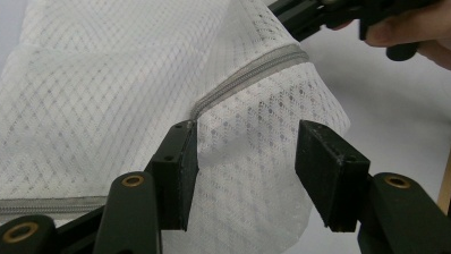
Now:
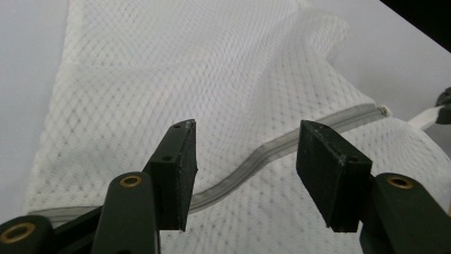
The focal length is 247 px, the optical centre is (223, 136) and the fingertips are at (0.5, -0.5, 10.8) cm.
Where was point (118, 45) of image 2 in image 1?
[84, 27]
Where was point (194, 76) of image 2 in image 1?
[164, 61]
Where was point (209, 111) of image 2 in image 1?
[180, 99]
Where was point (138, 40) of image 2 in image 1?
[109, 22]
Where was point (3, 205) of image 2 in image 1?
out of view
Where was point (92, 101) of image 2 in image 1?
[45, 84]
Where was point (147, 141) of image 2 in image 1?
[106, 129]
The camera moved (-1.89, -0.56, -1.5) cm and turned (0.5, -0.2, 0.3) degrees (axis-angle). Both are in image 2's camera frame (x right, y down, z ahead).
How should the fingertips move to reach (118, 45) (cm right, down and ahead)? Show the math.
In image 1: (84, 27)
Lens distortion: small
Without the rotation = (84, 27) rotated by (-0.5, 0.2, -0.3) degrees = (85, 30)
Disparity in x = 85 - 118 = -33 px
Pixels from centre = 85 - 223 = -138 px
Depth = (focal length * move right - pixels from centre * move ahead) / disparity = (247 * (-1.89) - (-138) * (-1.5)) / (-33) = (-466.83 - 207) / (-33) = -673.83 / (-33) = 20.4 cm
Right of the camera ~ -8.8 cm
Down from the camera ~ -7.6 cm
Offset = (right, down, depth) - fingertips = (-8.8, -7.6, 20.4) - (0.5, -0.5, 10.8) = (-9.3, -7.1, 9.6) cm
Between the fingers? no
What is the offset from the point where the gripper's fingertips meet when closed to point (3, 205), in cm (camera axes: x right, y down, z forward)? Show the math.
In image 1: out of view, so can't triangulate
Depth by eye ~ 13.2 cm
Right of the camera ~ -11.9 cm
Down from the camera ~ 3.8 cm
Offset = (right, down, depth) - fingertips = (-11.9, 3.8, 13.2) - (0.5, -0.5, 10.8) = (-12.4, 4.3, 2.4) cm
Between the fingers? no
